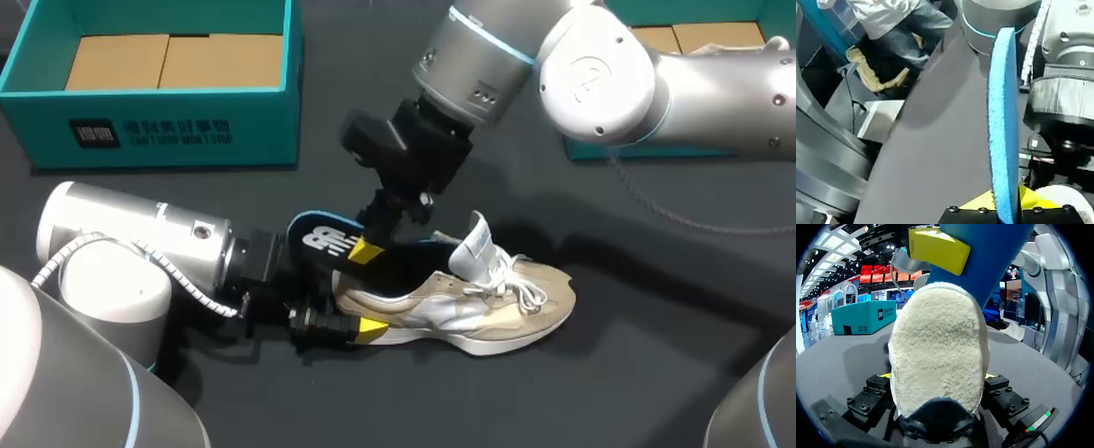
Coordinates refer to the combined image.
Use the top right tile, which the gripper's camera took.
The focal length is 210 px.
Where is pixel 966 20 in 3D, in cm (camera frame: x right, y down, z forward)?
(2.5, -12.6, 27.7)

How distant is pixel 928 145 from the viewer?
370 mm

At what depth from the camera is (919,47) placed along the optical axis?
1.327 metres

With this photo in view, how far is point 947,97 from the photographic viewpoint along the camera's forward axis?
41.6 centimetres

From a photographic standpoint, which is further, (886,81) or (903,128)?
(886,81)

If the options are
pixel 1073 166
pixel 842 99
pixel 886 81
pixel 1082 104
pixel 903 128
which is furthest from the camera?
pixel 886 81

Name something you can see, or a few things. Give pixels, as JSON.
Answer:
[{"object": "insole", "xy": [1004, 110]}]

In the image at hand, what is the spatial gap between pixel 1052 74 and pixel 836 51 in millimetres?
2013

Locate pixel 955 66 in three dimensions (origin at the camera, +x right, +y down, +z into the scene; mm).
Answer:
(20, -99, 465)

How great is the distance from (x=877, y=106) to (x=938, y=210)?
0.869m

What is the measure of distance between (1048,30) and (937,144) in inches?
9.90

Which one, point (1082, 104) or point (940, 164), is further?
point (940, 164)

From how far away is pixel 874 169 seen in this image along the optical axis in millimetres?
421

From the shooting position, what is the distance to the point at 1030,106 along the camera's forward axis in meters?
0.128

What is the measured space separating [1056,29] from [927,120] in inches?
11.54

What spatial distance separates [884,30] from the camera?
118.9 centimetres

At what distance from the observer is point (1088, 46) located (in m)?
0.149

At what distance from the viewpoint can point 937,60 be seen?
522mm
